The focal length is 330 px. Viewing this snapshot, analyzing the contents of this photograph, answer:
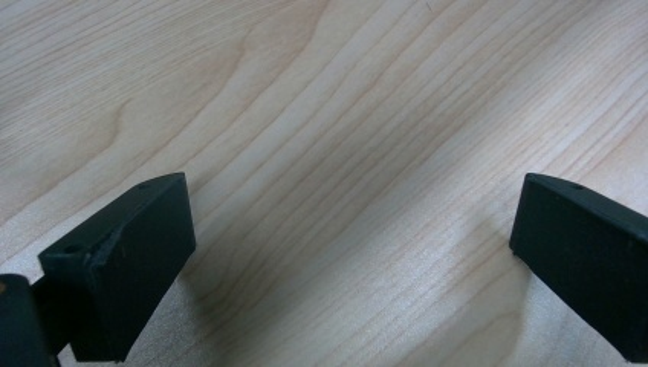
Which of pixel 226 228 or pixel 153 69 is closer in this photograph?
pixel 226 228

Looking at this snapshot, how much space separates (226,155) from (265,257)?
3.3 centimetres

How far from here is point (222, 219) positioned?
0.297ft

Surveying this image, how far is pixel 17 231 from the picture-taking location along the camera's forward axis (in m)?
0.089

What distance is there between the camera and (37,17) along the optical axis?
0.399ft

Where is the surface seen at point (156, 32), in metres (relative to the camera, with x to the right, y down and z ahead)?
(-0.060, -0.054, 0.119)

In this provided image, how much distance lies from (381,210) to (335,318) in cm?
3.1

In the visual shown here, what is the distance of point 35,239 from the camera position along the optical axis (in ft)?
0.291

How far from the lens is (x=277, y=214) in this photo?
91mm

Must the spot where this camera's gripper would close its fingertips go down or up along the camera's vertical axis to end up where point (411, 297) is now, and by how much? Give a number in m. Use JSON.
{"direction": "down", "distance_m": 0.022}

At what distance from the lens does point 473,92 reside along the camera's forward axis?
0.353 feet

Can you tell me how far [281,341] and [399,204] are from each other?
47 millimetres

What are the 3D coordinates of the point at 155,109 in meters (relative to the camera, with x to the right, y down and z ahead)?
(-0.054, -0.024, 0.105)

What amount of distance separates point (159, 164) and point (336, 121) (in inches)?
2.15

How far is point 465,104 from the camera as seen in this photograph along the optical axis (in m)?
0.106

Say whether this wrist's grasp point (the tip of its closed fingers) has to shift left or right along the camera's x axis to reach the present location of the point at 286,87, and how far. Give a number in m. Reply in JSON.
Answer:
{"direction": "left", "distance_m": 0.023}

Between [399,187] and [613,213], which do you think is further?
[399,187]

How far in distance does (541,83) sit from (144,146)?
12.9 cm

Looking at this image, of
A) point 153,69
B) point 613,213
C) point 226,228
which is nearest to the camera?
point 613,213

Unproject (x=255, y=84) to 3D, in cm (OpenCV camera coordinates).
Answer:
(-2.2, -3.2, 10.9)

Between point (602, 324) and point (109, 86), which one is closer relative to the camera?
point (602, 324)

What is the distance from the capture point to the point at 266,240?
88 millimetres

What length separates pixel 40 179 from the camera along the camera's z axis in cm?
9.5

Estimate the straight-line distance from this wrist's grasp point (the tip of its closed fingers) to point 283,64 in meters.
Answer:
0.053

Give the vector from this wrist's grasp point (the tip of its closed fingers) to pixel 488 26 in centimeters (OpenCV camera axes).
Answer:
(5.0, -6.4, 0.7)

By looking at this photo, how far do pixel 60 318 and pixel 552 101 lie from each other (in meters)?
0.136

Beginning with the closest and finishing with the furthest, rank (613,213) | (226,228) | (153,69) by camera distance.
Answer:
(613,213), (226,228), (153,69)
